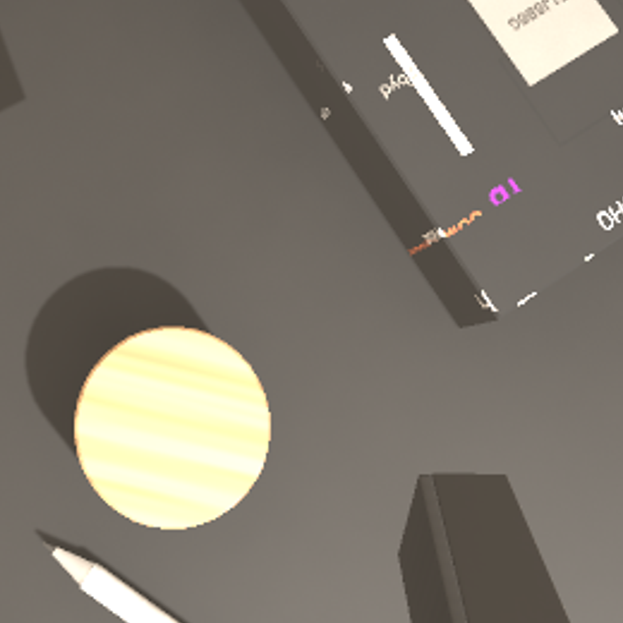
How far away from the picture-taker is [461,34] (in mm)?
252

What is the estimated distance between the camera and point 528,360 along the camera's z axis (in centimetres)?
27.7

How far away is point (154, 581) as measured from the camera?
0.250m

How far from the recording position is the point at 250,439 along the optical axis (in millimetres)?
234

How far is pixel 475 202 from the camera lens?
0.814ft

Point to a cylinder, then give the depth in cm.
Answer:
(171,427), 23.1 cm

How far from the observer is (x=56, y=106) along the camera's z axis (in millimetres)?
255

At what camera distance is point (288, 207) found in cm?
26.6
